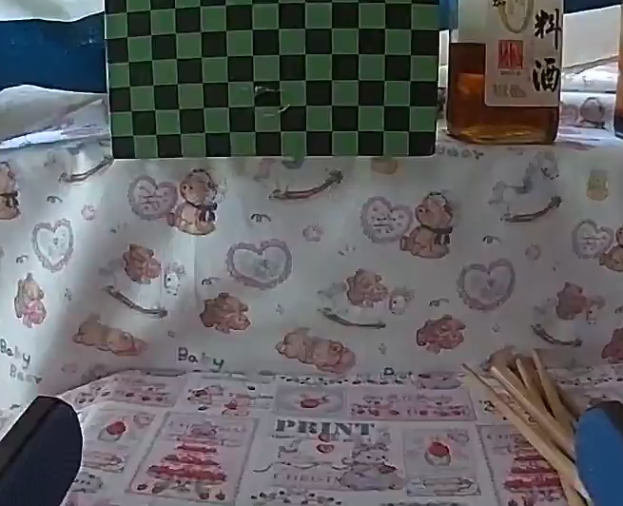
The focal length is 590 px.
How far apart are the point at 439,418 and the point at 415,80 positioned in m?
0.184

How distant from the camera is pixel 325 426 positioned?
0.311m

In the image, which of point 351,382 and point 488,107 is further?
point 351,382

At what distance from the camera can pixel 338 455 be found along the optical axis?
286 millimetres

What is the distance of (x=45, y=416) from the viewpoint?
0.095 metres

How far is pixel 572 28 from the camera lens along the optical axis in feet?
1.198

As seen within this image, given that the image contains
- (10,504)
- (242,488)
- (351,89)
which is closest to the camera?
(10,504)

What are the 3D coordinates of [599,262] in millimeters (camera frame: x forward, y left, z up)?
(333, -179, -7)

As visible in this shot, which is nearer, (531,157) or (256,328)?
(531,157)

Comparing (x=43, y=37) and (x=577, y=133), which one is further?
(x=577, y=133)

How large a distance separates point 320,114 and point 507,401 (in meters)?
0.196

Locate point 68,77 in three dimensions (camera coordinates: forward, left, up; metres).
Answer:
(0.353, 0.163, 0.116)

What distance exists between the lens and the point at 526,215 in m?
0.323

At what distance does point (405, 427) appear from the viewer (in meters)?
0.308

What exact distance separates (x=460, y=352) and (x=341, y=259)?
0.098 m

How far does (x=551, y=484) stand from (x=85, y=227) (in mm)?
289

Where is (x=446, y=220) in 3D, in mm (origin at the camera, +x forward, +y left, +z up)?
(321, -75, 18)

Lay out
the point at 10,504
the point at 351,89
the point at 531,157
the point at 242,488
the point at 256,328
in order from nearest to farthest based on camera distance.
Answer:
the point at 10,504 < the point at 242,488 < the point at 351,89 < the point at 531,157 < the point at 256,328

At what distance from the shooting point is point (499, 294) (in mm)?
334

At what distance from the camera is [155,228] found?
1.070ft

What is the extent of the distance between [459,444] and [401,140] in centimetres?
16.2

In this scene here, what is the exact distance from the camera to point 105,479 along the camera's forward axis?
260 mm

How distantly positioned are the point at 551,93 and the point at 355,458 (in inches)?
9.37
